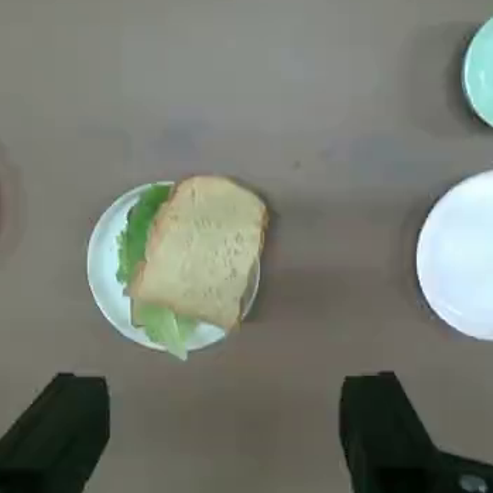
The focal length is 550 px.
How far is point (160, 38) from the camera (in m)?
0.566
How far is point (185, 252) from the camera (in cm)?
52.4
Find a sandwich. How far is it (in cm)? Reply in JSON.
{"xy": [191, 242], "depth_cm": 52.5}
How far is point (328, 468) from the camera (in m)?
0.634
